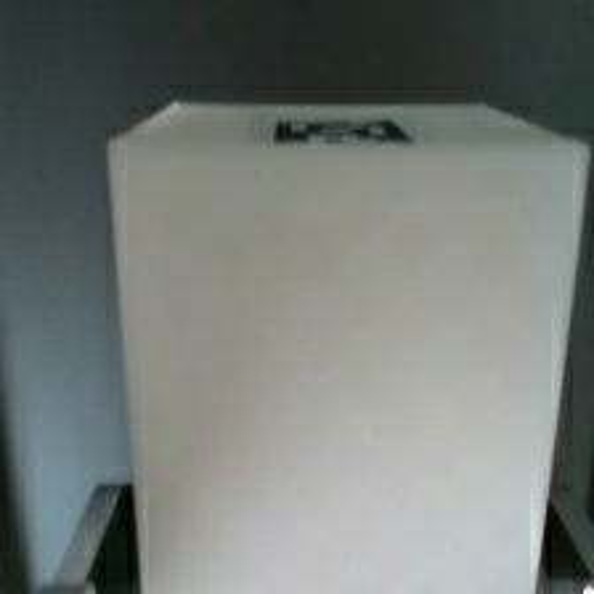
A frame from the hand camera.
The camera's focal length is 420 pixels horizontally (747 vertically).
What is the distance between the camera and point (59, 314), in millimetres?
approx. 209 mm
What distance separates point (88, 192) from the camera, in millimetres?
approx. 197 mm
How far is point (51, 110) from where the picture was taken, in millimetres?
approx. 189 mm
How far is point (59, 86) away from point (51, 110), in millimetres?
approx. 8 mm
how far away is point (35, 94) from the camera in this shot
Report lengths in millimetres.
approx. 187 mm
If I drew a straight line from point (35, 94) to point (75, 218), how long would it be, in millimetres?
approx. 34 mm
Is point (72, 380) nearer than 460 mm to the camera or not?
yes
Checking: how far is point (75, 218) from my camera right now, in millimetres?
approx. 199 mm
